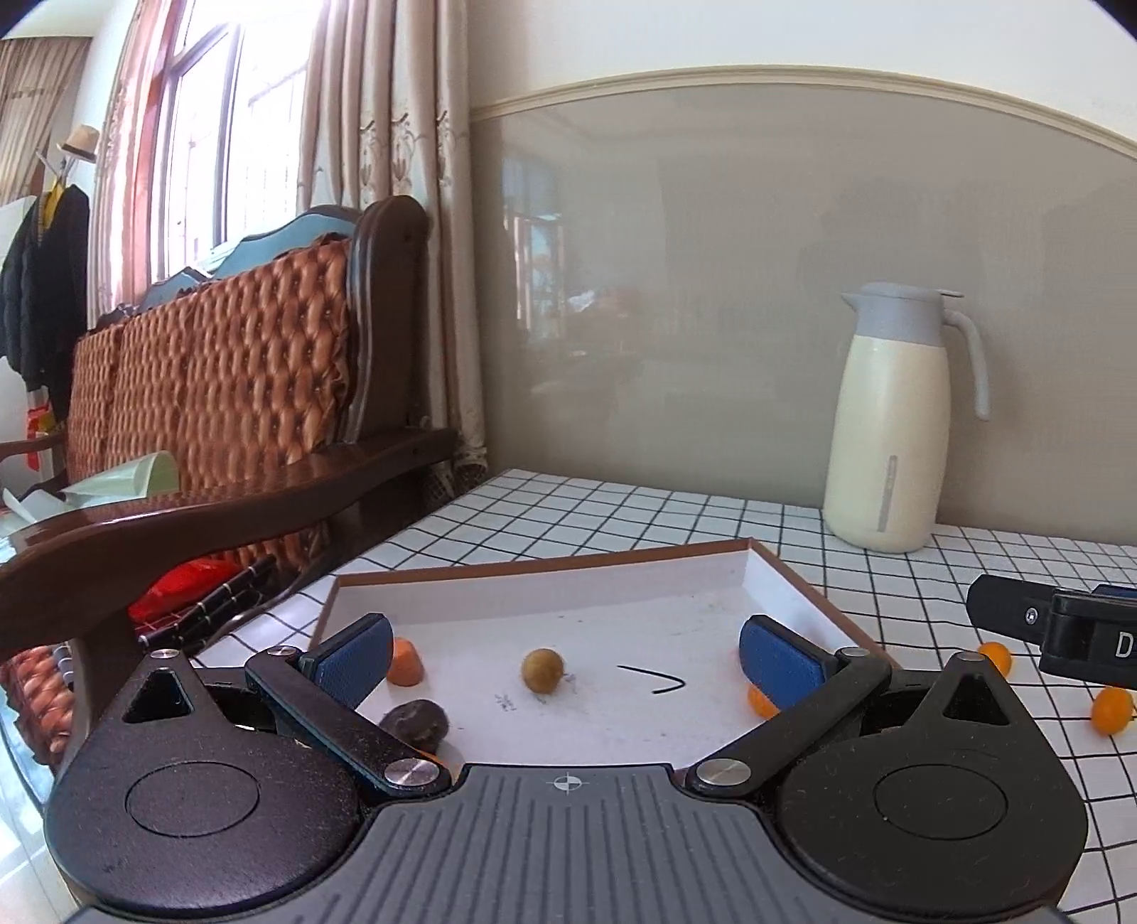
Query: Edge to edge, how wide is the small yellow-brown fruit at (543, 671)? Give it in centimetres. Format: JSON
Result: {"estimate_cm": 2.6}
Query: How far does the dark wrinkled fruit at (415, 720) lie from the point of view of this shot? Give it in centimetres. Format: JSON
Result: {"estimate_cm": 24.8}
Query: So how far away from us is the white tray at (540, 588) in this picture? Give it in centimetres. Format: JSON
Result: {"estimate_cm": 39.3}
